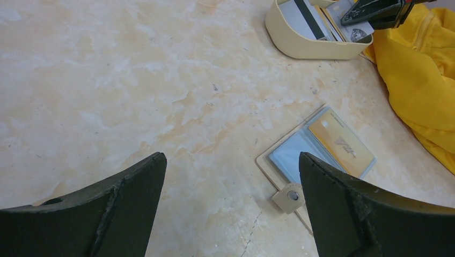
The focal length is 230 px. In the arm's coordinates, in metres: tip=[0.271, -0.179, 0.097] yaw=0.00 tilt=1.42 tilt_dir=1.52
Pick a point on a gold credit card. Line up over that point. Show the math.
Gold credit card: pixel (337, 137)
Going straight down, the gripper lands at: (203, 193)
Gap right in the image: about 0.166 m
Gap up in the image: about 0.083 m
Image right, in the arm's axes = (cos(yaw), sin(yaw)) = (cos(0.00), sin(0.00)) = (1.000, 0.000)
Image up, in the arm's axes = (-sin(yaw), cos(yaw)) = (0.000, 1.000)
Move = gap right * image right + gap up * image up = 0.166 * (1.000, 0.000) + 0.083 * (0.000, 1.000) = (0.166, 0.083) m
New position = tip + move = (0.271, -0.179) + (0.166, 0.083) = (0.437, -0.096) m
Distance to move = sqrt(0.166^2 + 0.083^2) = 0.186 m
Lined up before moving (within 0.02 m)? 0.186 >= 0.02, so no
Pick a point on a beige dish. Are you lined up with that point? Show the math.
Beige dish: pixel (299, 47)
Going straight down, the gripper lands at: (203, 193)
Gap right in the image: about 0.120 m
Gap up in the image: about 0.214 m
Image right, in the arm's axes = (cos(yaw), sin(yaw)) = (cos(0.00), sin(0.00)) = (1.000, 0.000)
Image up, in the arm's axes = (-sin(yaw), cos(yaw)) = (0.000, 1.000)
Move = gap right * image right + gap up * image up = 0.120 * (1.000, 0.000) + 0.214 * (0.000, 1.000) = (0.120, 0.214) m
New position = tip + move = (0.271, -0.179) + (0.120, 0.214) = (0.391, 0.035) m
Distance to move = sqrt(0.120^2 + 0.214^2) = 0.245 m
Lined up (within 0.02 m)? 0.245 >= 0.02, so no
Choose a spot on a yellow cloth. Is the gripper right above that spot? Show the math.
Yellow cloth: pixel (411, 50)
Going straight down, the gripper lands at: (203, 193)
Gap right in the image: about 0.310 m
Gap up in the image: about 0.238 m
Image right, in the arm's axes = (cos(yaw), sin(yaw)) = (cos(0.00), sin(0.00)) = (1.000, 0.000)
Image up, in the arm's axes = (-sin(yaw), cos(yaw)) = (0.000, 1.000)
Move = gap right * image right + gap up * image up = 0.310 * (1.000, 0.000) + 0.238 * (0.000, 1.000) = (0.310, 0.238) m
New position = tip + move = (0.271, -0.179) + (0.310, 0.238) = (0.581, 0.059) m
Distance to move = sqrt(0.310^2 + 0.238^2) = 0.391 m
Lined up (within 0.02 m)? 0.391 >= 0.02, so no
